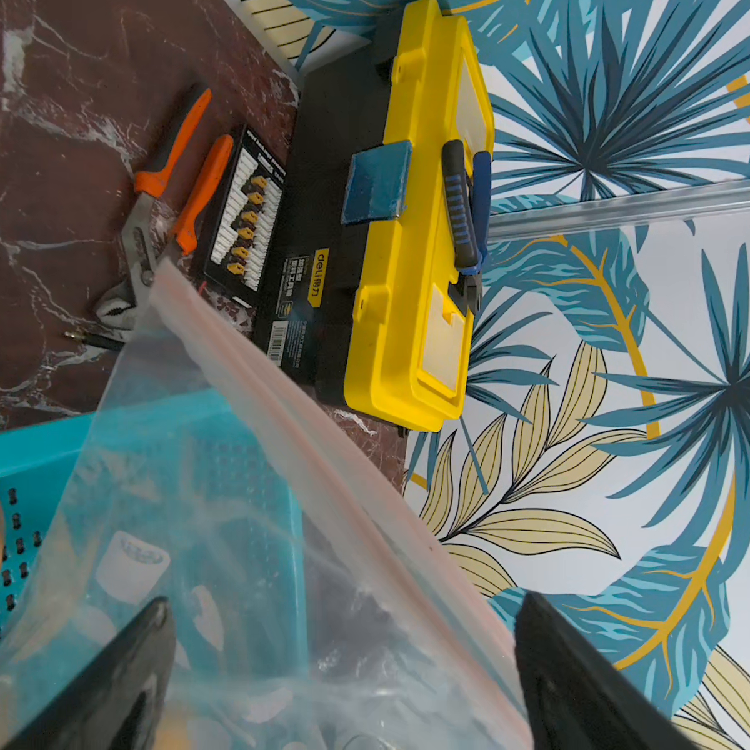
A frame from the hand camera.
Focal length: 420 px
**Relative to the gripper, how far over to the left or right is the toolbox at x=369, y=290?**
2.0 cm right

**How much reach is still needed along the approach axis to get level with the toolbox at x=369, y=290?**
26.9 cm

